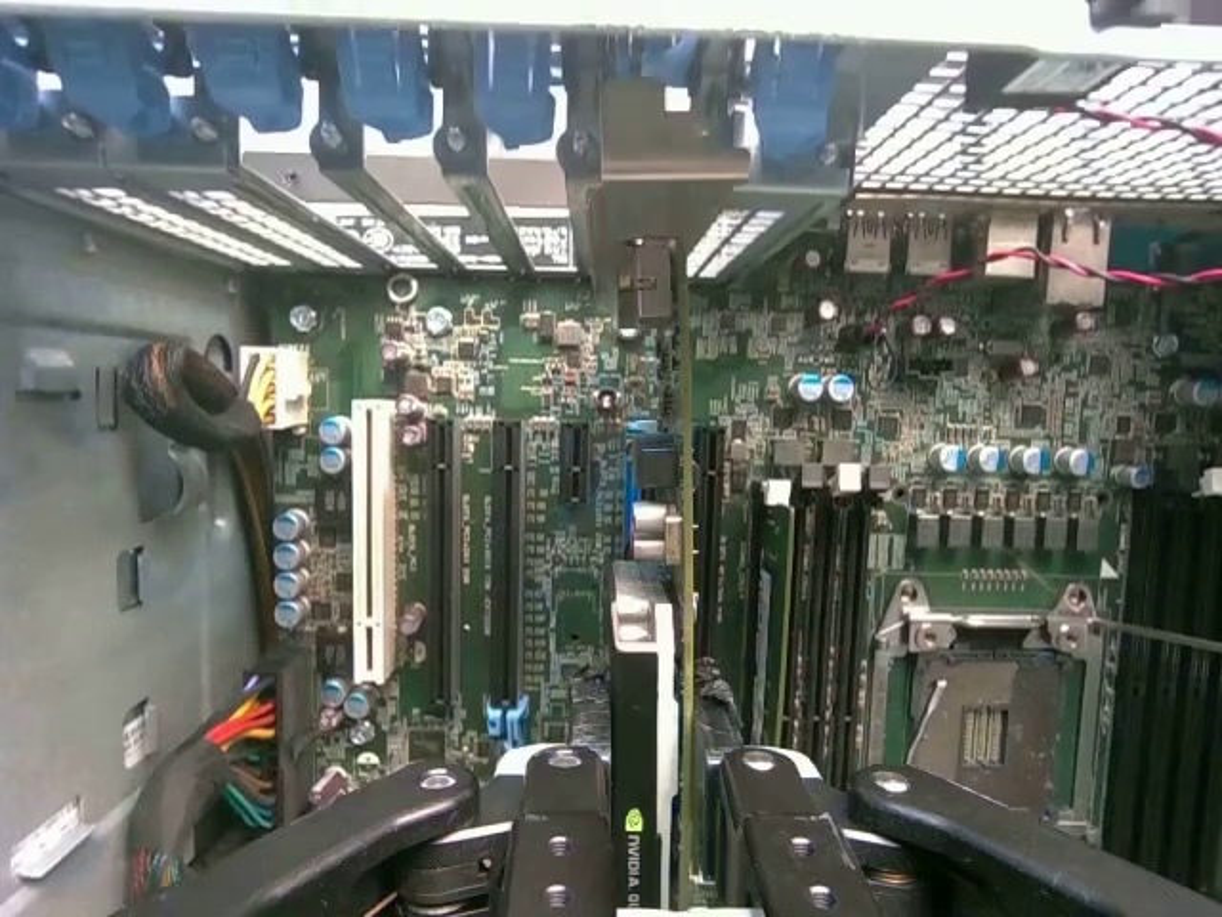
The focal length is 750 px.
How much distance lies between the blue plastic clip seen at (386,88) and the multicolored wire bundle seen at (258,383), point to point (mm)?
120 millimetres.
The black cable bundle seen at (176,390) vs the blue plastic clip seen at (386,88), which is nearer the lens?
The blue plastic clip.
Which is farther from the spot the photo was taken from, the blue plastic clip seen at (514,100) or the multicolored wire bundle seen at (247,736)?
The multicolored wire bundle.
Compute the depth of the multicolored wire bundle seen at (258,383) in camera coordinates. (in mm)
206 millimetres.
